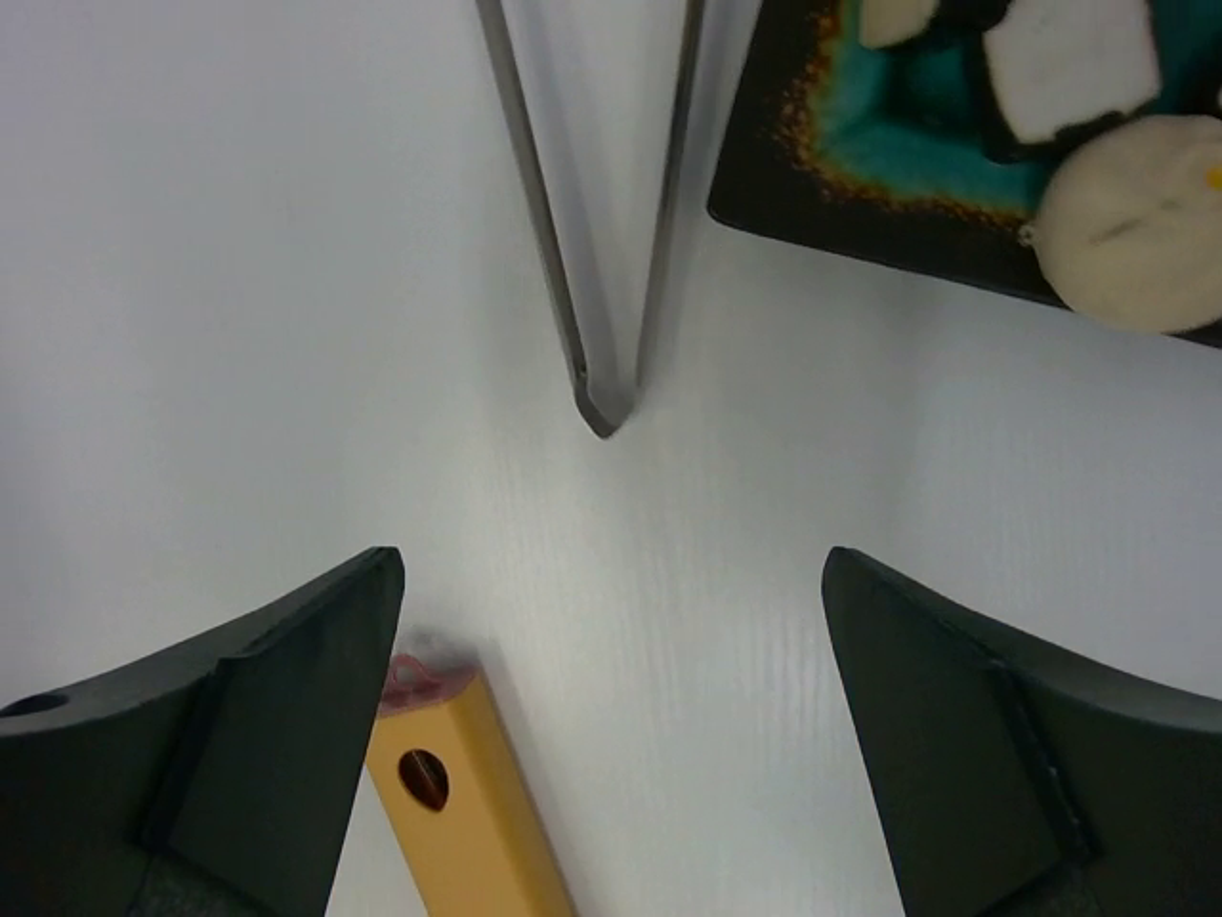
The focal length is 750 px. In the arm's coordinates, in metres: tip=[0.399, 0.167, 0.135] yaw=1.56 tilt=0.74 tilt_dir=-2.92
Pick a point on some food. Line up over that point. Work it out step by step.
Food: at (1131, 211)
Going straight down, the gripper lands at: (684, 470)
Error right in the picture ≈ 0.119 m
Error up in the picture ≈ 0.076 m
Picture right, in the arm's axes = (cos(yaw), sin(yaw)) = (cos(1.56), sin(1.56)) = (0.011, 1.000)
Picture up, in the arm's axes = (-sin(yaw), cos(yaw)) = (-1.000, 0.011)
Move = error right × picture right + error up × picture up = 0.119 × (0.011, 1.000) + 0.076 × (-1.000, 0.011) = (-0.075, 0.120) m
New position = tip + move = (0.399, 0.167) + (-0.075, 0.120) = (0.324, 0.287) m
Distance to move = √((-0.075)² + 0.120²) = 0.142 m
Lined up to begin with (within 0.02 m)? 0.142 ≥ 0.02, so no
